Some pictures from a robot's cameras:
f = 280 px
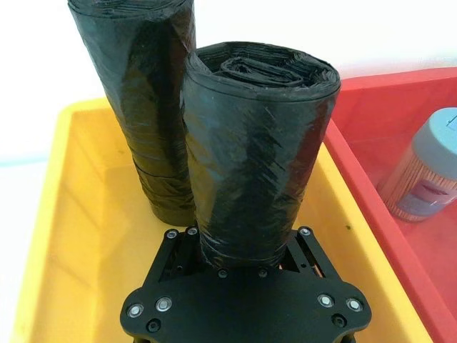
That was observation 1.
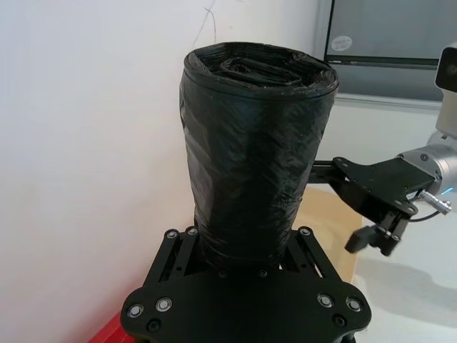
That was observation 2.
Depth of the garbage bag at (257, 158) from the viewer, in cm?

8.4

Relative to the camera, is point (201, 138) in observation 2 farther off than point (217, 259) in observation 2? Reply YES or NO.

NO

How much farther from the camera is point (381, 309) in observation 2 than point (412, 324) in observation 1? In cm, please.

30.1

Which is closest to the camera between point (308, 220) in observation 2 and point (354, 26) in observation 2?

point (308, 220) in observation 2

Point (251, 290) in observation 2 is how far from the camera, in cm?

10.6

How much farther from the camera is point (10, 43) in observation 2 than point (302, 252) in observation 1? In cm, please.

7.2

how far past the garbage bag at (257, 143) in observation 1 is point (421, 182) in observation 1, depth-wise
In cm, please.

11.8

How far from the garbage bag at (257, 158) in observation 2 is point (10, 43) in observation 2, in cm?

23.4

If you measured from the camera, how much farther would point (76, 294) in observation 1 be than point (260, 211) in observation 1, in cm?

6.4

